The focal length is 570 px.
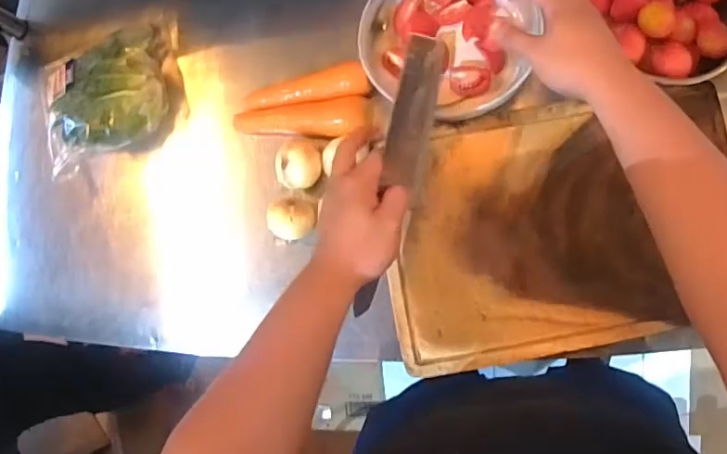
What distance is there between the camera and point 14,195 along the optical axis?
846mm

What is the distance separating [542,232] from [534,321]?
0.350 ft

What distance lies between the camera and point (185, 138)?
6.411ft

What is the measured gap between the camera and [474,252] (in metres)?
0.666

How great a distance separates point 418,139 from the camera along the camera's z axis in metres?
0.583

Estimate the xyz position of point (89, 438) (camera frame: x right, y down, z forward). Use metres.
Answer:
(-0.782, 0.576, 1.379)

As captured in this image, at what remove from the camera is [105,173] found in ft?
2.620

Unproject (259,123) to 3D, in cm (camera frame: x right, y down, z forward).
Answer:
(-14.0, -13.4, 73.9)

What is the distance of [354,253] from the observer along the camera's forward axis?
0.525 metres

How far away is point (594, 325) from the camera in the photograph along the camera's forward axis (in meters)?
0.642

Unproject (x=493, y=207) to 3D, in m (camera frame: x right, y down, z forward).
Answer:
(0.153, -0.022, 0.663)

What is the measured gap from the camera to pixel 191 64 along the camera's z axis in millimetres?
1886

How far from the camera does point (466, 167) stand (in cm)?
67.2
